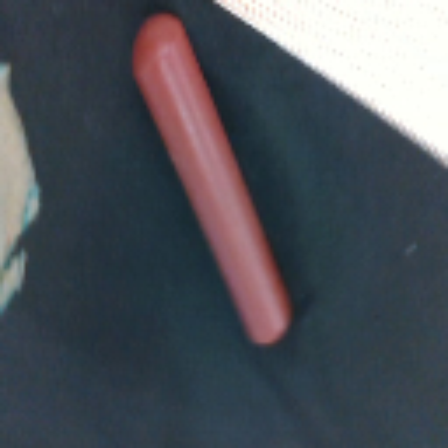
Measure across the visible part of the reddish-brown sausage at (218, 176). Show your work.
Real size ≈ 1.9 cm
Opposite edges: (187, 189), (239, 169)
Size in pixels = √((239 - 187)² + (189 - 169)²) = 56 px
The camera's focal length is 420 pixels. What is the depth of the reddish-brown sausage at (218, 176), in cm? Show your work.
Distance from the camera = focal length × real size / size in pixels = 420 × 1.9 / 56 = 14.2 cm
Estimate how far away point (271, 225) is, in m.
0.159
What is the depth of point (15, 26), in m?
0.140
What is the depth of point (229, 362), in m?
0.183
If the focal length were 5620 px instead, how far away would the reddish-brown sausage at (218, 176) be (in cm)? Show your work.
Distance from the camera = focal length × real size / size in pixels = 5620 × 1.9 / 56 = 190.7 cm
